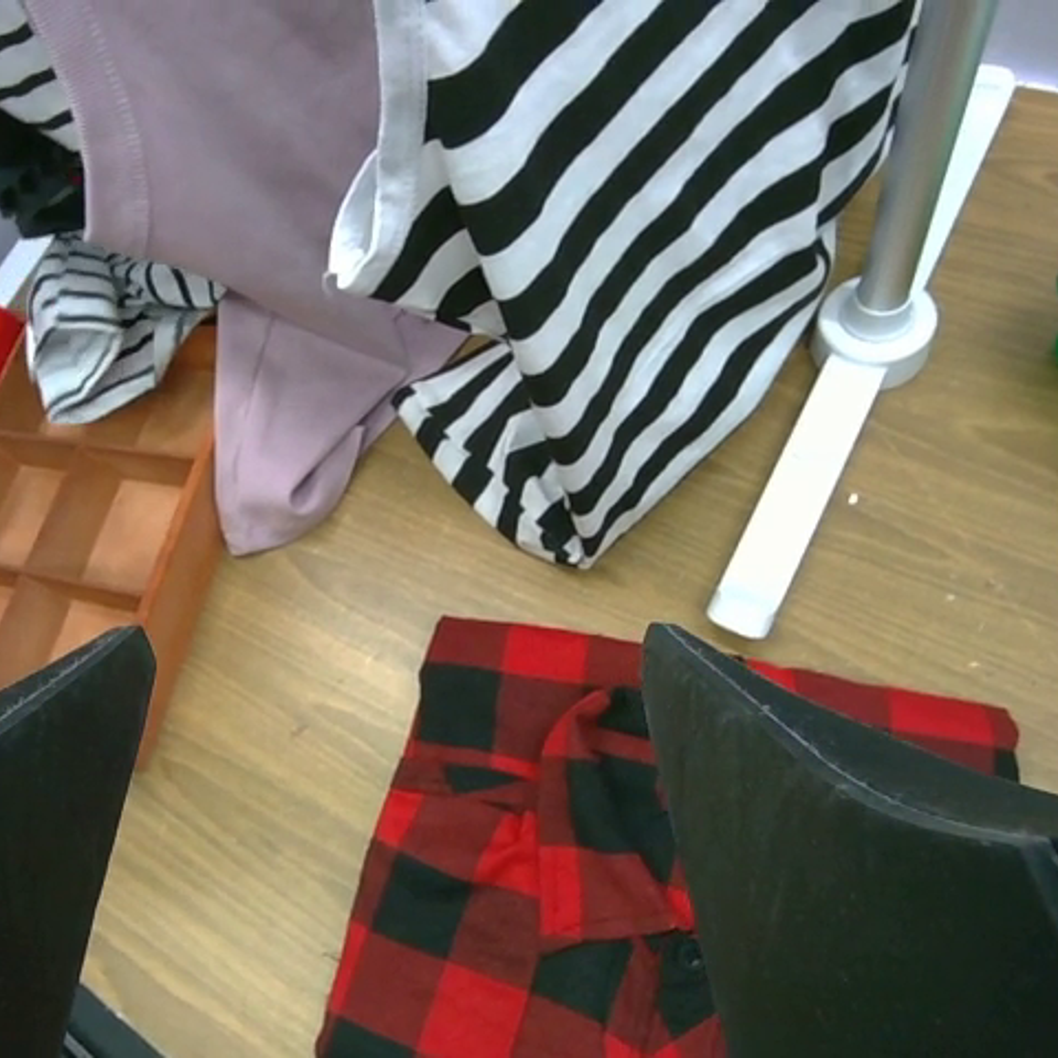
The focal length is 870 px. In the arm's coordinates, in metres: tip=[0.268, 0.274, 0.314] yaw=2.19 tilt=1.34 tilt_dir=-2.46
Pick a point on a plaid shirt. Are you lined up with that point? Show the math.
Plaid shirt: at (521, 926)
Spot straight below the gripper: (562, 840)
Offset right in the picture ≈ -0.021 m
Offset up in the picture ≈ -0.035 m
Picture right, in the arm's axes = (cos(yaw), sin(yaw)) = (cos(2.19), sin(2.19)) = (-0.580, 0.814)
Picture up, in the arm's axes = (-sin(yaw), cos(yaw)) = (-0.814, -0.580)
Move = offset right * picture right + offset up * picture up = -0.021 * (-0.580, 0.814) + (-0.035) * (-0.814, -0.580) = (0.041, 0.003) m
Target = tip + move = (0.268, 0.274) + (0.041, 0.003) = (0.309, 0.277) m
Distance to move = sqrt(0.041^2 + 0.003^2) = 0.041 m
Lined up (within 0.02 m)? 0.041 >= 0.02, so no
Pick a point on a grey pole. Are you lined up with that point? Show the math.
Grey pole: at (913, 166)
Spot straight below the gripper: (562, 840)
Offset right in the picture ≈ 0.175 m
Offset up in the picture ≈ 0.242 m
Picture right, in the arm's axes = (cos(yaw), sin(yaw)) = (cos(2.19), sin(2.19)) = (-0.580, 0.814)
Picture up, in the arm's axes = (-sin(yaw), cos(yaw)) = (-0.814, -0.580)
Move = offset right * picture right + offset up * picture up = 0.175 * (-0.580, 0.814) + 0.242 * (-0.814, -0.580) = (-0.298, 0.002) m
Target = tip + move = (0.268, 0.274) + (-0.298, 0.002) = (-0.030, 0.276) m
Distance to move = sqrt((-0.298)^2 + 0.002^2) = 0.298 m
Lined up (within 0.02 m)? 0.298 >= 0.02, so no
